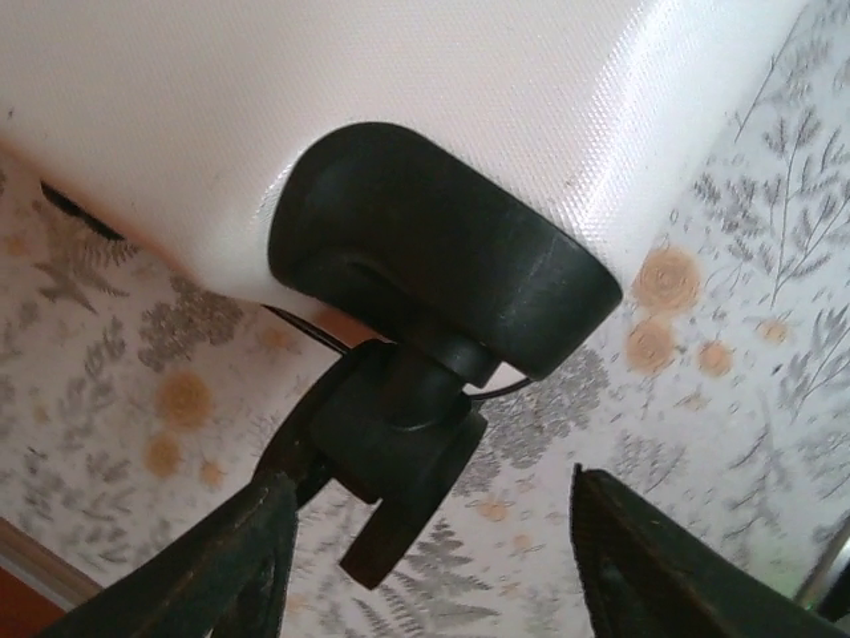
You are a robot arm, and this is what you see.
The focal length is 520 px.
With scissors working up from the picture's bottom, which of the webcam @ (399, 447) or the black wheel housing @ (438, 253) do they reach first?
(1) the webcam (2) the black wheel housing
1
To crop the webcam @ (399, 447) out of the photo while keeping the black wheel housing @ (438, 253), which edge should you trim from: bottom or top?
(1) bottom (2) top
1
